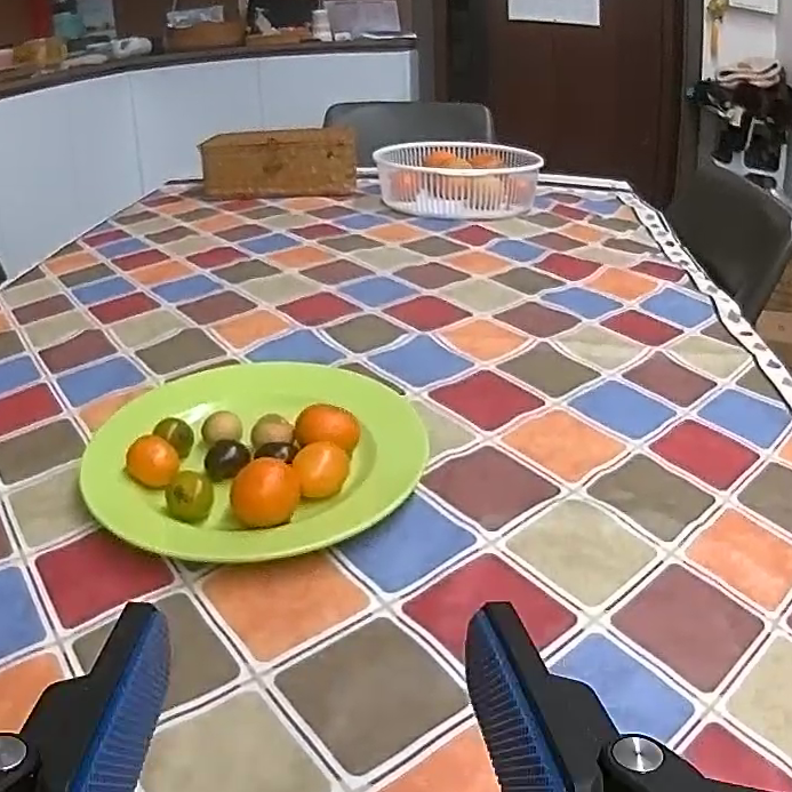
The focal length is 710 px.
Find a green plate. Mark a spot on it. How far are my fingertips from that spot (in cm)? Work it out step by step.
Where the fingertips would meet: pixel (324, 621), depth ~ 12.9 cm
Green plate: pixel (393, 441), depth ~ 44.7 cm
Ahead = object depth - fingertip depth = 44.7 - 12.9 = 31.8 cm
Right of the fingertips ~ 4.7 cm
Down from the fingertips ~ -2.8 cm
Distance = sqrt(ahead**2 + right**2 + down**2) = sqrt(31.8**2 + 4.7**2 + (-2.8)**2) = 32.3 cm
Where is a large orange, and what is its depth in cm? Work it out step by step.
Pixel: (265, 494)
Edge pixels: (265, 457), (265, 527)
Apparent size = 527 - 457 = 70 px
Actual size ~ 3.8 cm
Depth = focal length * actual size / apparent size = 710 * 3.8 / 70 = 38.5 cm
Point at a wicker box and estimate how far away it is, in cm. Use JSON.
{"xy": [247, 164], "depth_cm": 109.8}
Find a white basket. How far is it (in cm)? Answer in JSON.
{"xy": [418, 189], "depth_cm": 94.4}
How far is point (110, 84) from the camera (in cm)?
189.2
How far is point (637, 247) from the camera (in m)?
0.835
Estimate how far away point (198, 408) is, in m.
0.505
